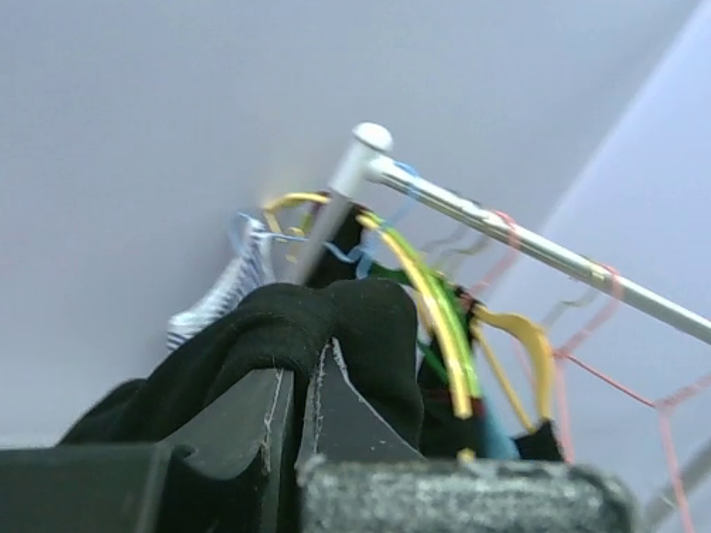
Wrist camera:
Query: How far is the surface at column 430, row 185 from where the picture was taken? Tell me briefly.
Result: 48.9 centimeters.
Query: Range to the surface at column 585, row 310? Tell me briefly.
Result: About 91.5 centimeters.
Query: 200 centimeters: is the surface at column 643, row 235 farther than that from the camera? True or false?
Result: False.
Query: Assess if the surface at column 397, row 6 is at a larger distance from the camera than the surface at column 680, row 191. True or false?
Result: False.
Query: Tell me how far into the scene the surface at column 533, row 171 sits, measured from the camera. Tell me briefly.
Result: I'd say 89.2 centimeters.
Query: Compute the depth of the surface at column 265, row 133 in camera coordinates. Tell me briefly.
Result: 61.0 centimeters from the camera.
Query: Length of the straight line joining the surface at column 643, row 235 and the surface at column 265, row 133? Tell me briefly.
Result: Approximately 61.3 centimeters.
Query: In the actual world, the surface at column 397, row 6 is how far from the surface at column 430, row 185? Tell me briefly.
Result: Roughly 23.8 centimeters.
